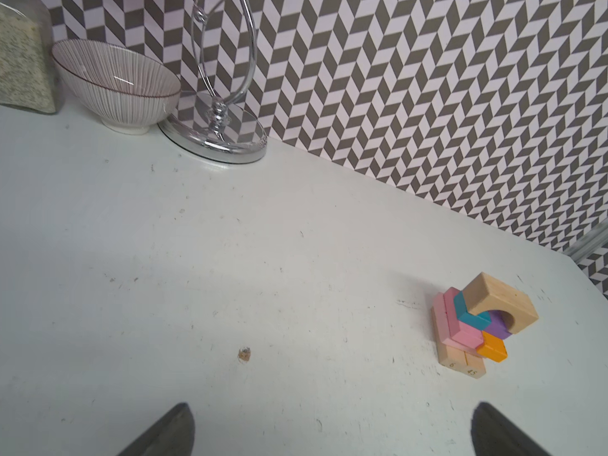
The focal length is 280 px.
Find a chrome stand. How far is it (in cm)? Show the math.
Position in the image: (211, 126)
Edges: (212, 7), (212, 159)
Span in pixels = 159 - 7 = 152 px
Actual span ~ 21.5 cm
Distance from the camera = focal length * actual span / span in pixels = 280 * 21.5 / 152 = 39.6 cm
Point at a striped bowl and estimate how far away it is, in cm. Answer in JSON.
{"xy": [102, 74], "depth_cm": 33.4}
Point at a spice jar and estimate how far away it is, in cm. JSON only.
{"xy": [8, 17], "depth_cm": 24.4}
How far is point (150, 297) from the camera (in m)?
0.219
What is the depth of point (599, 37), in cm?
44.8
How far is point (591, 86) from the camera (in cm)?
49.2
